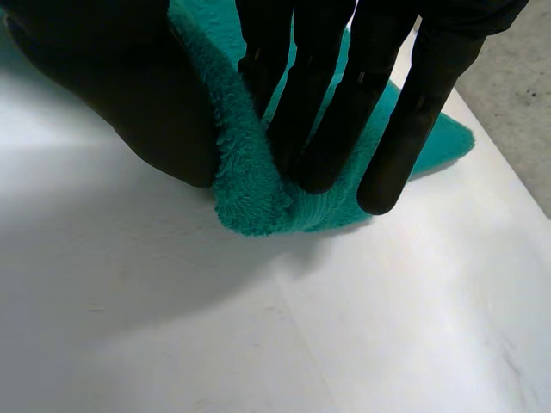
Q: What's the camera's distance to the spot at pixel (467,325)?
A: Roughly 21.8 cm.
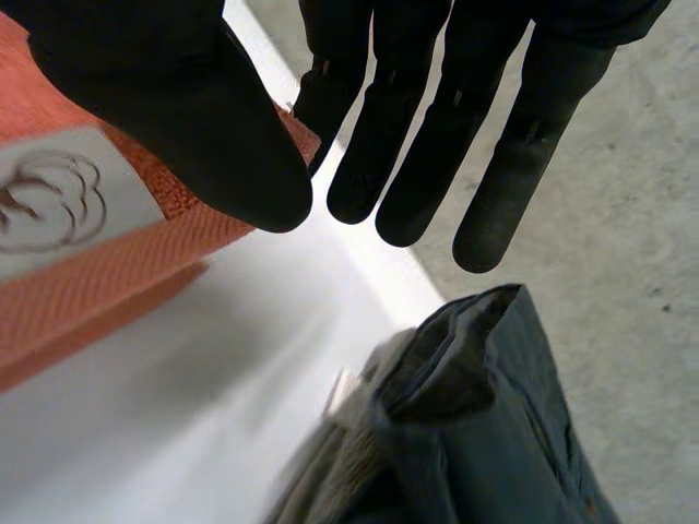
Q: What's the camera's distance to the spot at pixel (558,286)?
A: Roughly 50.4 cm.
